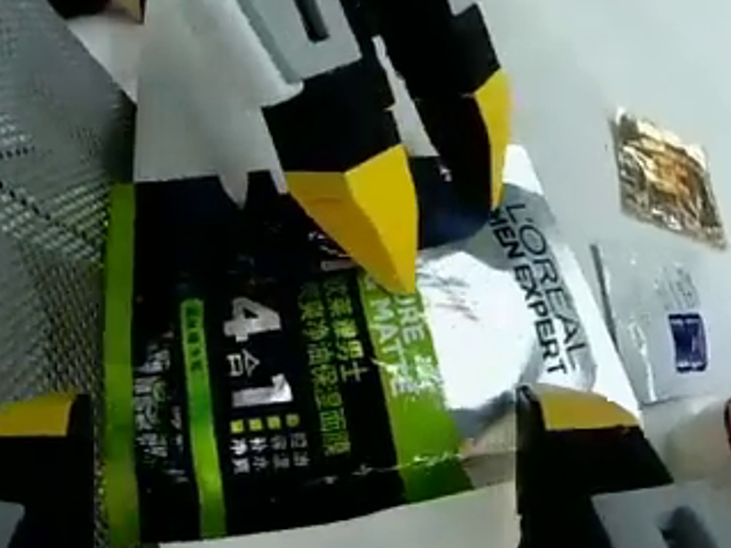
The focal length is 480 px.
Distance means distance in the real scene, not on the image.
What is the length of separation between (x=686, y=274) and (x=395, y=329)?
125 mm

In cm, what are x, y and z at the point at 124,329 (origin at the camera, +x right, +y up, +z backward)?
(-7.1, -1.9, -13.3)

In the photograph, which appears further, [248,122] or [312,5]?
[248,122]

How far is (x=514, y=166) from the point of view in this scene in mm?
181

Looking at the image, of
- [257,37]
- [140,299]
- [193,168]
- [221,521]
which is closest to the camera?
[257,37]

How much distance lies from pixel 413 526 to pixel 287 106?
112mm

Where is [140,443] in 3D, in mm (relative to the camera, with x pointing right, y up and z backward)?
(-59, -49, -118)

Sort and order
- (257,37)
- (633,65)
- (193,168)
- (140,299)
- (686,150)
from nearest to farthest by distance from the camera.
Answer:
(257,37), (140,299), (193,168), (686,150), (633,65)

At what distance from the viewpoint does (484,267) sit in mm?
157

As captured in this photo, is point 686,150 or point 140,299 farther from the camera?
point 686,150

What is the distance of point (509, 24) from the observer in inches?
9.36

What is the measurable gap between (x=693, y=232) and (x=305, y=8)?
187mm

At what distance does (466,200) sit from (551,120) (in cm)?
7.6

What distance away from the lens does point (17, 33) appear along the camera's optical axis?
0.411ft

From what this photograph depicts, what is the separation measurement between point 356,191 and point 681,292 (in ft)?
0.461

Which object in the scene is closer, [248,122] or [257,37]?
[257,37]

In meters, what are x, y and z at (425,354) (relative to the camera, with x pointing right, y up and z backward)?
(0.017, -0.024, -0.140)

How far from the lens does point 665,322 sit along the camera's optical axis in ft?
0.508

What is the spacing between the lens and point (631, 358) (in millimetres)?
147

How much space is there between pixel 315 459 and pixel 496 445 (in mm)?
50

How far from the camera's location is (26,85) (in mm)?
134

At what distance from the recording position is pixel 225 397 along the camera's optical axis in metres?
0.128

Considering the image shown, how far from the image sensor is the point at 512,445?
0.428 ft
